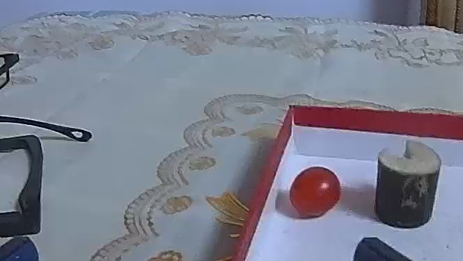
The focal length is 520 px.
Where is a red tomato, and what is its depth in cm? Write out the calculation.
Pixel: (314, 192)
Edges: (294, 206), (335, 175)
Apparent span = √((335 - 294)² + (206 - 175)²) = 51 px
True span ≈ 2.8 cm
Depth = focal length × true span / apparent span = 520 × 2.8 / 51 = 28.5 cm
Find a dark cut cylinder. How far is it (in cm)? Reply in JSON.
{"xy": [403, 192], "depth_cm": 24.6}
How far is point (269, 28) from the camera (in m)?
0.676
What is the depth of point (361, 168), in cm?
31.8
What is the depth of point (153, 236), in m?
0.264
